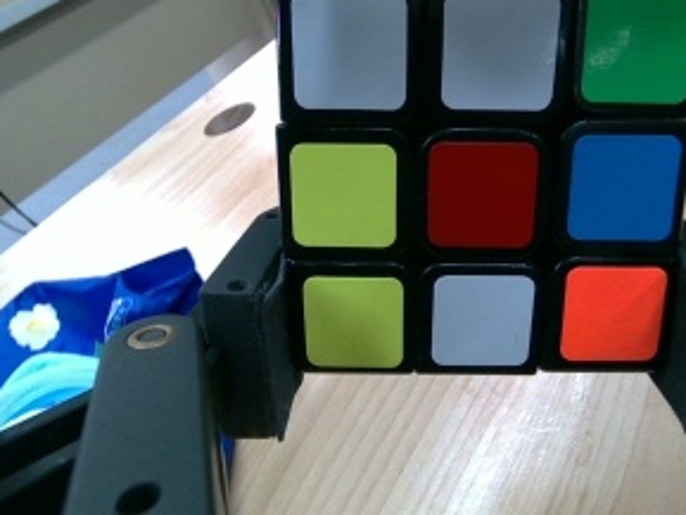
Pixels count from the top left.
### How wide is the cube from the gripper's point of view?
16 millimeters.

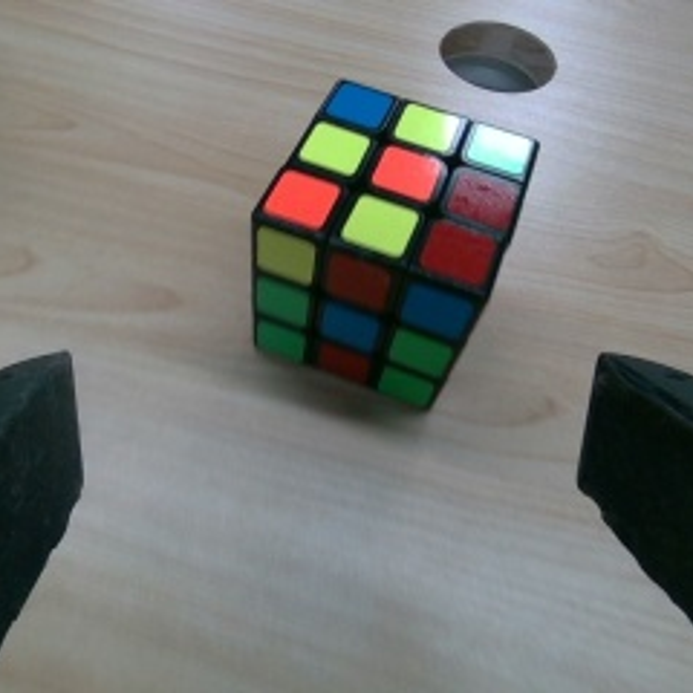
### How wide is the puzzle cube from the gripper's point of view?
56 millimeters.

